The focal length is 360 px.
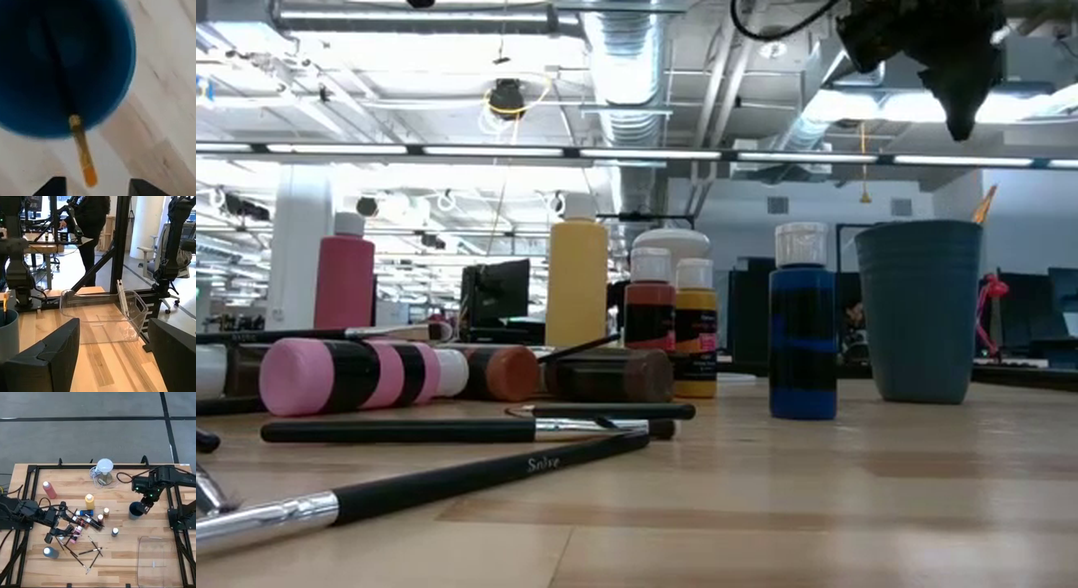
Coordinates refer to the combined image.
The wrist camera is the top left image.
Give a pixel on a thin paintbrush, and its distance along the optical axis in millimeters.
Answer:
(73,119), 183 millimeters

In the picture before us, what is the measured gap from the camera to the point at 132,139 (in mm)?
321

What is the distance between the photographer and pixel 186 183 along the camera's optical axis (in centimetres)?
33.5

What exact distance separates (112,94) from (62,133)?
1.30 inches

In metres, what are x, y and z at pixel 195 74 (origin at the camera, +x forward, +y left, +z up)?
(0.309, -0.079, 0.018)

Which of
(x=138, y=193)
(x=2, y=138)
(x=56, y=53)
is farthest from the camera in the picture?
(x=2, y=138)

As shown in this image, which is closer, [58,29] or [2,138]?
[58,29]

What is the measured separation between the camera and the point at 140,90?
31.0 centimetres

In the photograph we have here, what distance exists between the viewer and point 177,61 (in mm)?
305

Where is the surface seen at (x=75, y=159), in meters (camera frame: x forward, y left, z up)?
(0.324, 0.021, -0.056)

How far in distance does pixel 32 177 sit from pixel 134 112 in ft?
0.360

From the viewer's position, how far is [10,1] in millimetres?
206

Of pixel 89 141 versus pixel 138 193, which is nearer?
pixel 138 193

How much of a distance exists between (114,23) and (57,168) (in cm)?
17.7

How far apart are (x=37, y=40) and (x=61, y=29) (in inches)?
0.79

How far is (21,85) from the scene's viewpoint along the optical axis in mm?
213

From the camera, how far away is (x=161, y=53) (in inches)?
11.91

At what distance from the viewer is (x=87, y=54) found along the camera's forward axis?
0.941 ft
